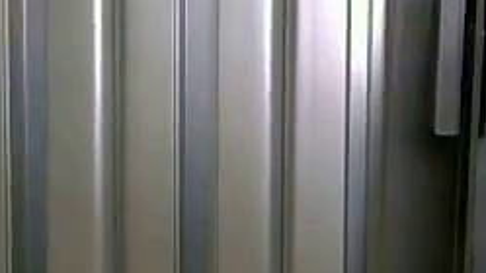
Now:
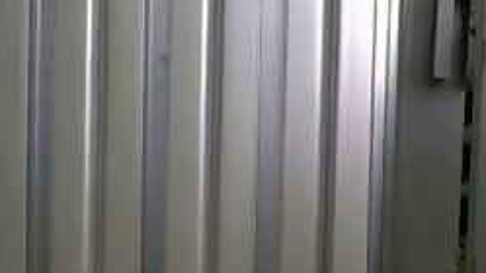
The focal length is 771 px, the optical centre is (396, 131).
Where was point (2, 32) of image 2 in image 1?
out of view
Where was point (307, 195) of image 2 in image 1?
out of view
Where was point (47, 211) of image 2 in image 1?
out of view
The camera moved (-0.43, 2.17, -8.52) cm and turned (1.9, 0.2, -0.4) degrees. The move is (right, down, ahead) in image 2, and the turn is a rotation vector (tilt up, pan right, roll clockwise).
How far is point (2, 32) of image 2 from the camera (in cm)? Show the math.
In image 1: out of view, so can't triangulate
Estimated depth ≈ 26.4 cm
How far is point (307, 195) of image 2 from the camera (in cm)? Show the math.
In image 1: out of view, so can't triangulate
Estimated depth ≈ 26.7 cm
